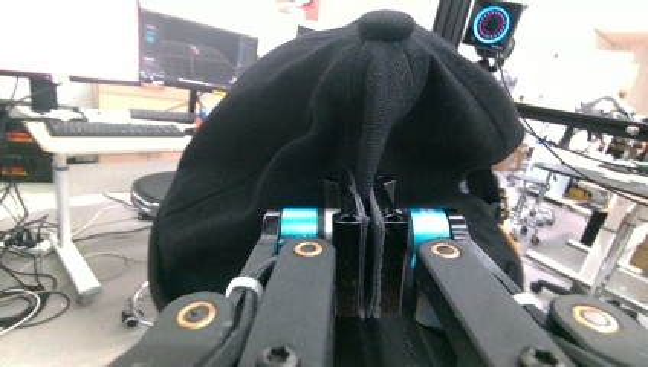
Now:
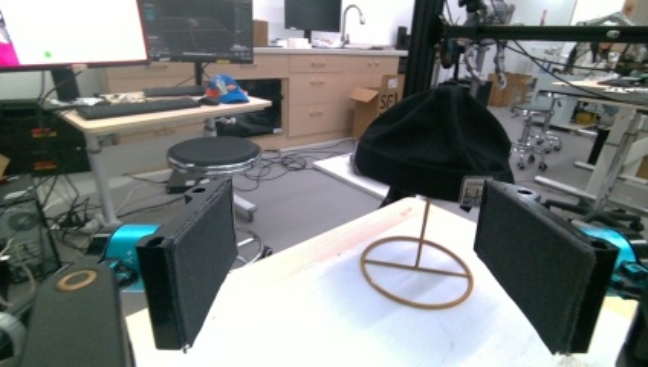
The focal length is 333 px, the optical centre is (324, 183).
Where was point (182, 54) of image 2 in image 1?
[177, 79]
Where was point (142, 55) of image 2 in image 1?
[134, 76]
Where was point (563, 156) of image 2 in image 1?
[555, 231]
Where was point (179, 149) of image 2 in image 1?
[146, 181]
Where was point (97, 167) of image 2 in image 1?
[60, 185]
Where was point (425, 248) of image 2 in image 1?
out of view
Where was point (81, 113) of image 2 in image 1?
[49, 128]
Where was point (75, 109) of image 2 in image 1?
[44, 122]
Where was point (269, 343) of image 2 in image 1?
out of view
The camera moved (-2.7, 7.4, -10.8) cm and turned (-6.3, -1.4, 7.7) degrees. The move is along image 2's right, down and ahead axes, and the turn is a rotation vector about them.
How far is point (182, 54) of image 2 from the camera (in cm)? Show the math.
Same point in image 1: (177, 79)
Lens distortion: small
With the camera's turn undone = (177, 79) rotated by (6.3, 1.4, -7.7) degrees = (166, 60)
Shift in x = 166 - 182 = -16 px
Pixels from centre = 166 - 324 = -158 px
Depth = (focal length · move right - pixels from centre · move ahead) / shift = (333 · (-2.7) - (-158) · (-10.8)) / (-16) = (-899.1 - 1706.4) / (-16) = -2605.5 / (-16) = 162.8 cm
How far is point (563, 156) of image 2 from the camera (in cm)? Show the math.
Same point in image 1: (555, 231)
Lens distortion: small
With the camera's turn undone = (555, 231) rotated by (6.3, 1.4, -7.7) degrees = (568, 162)
Shift in y = 162 - 156 = 6 px, too small to triangulate
Estimated depth ≈ 315.1 cm
